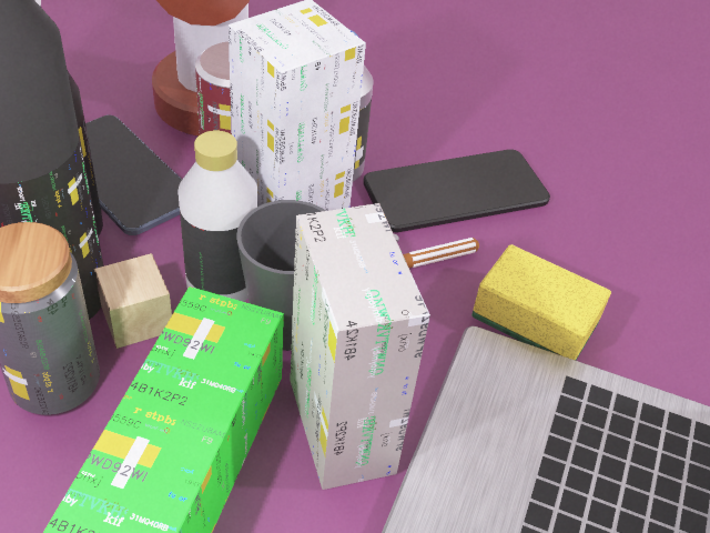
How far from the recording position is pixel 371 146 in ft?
2.844

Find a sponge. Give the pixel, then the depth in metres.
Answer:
[539, 303], 0.686 metres

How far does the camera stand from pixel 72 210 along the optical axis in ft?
2.012

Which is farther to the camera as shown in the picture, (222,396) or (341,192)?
(341,192)

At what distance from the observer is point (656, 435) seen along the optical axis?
0.643m

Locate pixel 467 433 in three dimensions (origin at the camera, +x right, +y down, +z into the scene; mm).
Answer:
(79, 118, 632)

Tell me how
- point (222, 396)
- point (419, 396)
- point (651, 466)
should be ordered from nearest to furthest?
1. point (222, 396)
2. point (651, 466)
3. point (419, 396)

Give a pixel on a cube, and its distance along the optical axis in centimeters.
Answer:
[133, 300], 64.9 centimeters

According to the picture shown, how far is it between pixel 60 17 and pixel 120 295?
479mm

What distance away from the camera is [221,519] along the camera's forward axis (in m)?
0.585

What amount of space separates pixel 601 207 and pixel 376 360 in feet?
1.304

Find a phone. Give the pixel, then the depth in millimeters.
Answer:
[131, 178], 797 millimeters

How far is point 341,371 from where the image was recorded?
51.1 centimetres

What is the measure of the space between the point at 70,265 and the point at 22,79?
4.69 inches

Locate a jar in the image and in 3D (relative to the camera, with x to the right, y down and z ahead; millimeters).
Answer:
[36, 317], at (-200, 32, 548)

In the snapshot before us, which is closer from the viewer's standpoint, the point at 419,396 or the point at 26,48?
the point at 26,48

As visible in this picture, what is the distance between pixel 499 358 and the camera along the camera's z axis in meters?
0.682

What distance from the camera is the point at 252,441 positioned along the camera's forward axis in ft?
2.046

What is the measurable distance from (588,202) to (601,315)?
13.9 centimetres

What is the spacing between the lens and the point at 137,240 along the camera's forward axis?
0.755 m

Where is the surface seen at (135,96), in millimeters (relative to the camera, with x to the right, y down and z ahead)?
(-223, -173, 896)
